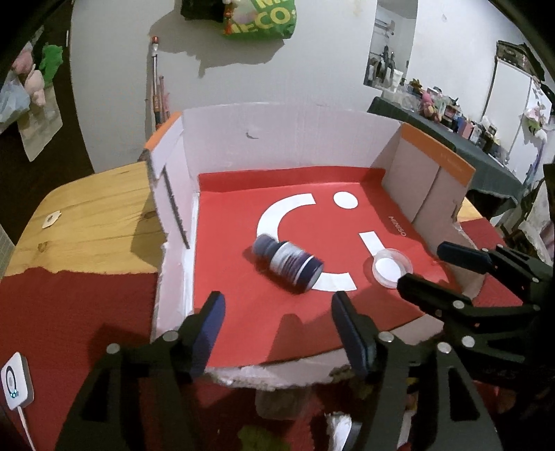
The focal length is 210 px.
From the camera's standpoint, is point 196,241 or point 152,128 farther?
point 152,128

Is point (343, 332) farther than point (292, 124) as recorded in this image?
No

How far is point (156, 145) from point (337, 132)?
20.3 centimetres

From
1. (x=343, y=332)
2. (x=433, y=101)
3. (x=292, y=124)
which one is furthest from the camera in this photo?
(x=433, y=101)

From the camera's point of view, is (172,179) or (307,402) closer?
(307,402)

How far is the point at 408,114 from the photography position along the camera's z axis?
0.75 meters

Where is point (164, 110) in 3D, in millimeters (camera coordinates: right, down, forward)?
(-597, -689, 850)

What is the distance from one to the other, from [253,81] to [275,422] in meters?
1.22

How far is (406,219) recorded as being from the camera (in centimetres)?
24.3

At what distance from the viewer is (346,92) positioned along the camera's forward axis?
955 millimetres

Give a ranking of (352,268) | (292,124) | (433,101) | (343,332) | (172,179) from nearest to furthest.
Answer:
(343,332)
(172,179)
(352,268)
(292,124)
(433,101)

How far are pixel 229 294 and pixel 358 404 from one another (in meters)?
0.13

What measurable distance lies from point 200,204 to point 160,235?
0.06 meters

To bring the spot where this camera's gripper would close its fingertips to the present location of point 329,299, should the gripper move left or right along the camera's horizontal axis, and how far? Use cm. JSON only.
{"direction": "right", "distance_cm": 4.2}

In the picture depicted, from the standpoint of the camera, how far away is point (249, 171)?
23.9 cm

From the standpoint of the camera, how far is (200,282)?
168 millimetres

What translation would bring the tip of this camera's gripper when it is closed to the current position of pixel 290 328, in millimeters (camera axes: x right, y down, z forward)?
(9, 29, 15)

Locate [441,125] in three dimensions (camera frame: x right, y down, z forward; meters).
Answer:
(0.949, -0.669, 0.821)

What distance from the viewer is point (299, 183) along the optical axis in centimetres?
26.6

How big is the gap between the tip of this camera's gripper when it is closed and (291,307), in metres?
0.03

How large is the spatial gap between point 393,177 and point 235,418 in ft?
1.08

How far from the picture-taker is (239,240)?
8.01 inches

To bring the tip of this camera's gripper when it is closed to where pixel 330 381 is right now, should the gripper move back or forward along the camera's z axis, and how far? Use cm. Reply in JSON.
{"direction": "back", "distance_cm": 3.9}

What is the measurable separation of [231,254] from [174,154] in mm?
104

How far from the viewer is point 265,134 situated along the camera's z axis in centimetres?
21.5

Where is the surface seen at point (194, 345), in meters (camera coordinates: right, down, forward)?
(-0.032, 0.040, 0.070)

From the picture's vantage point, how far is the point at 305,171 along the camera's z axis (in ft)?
0.84
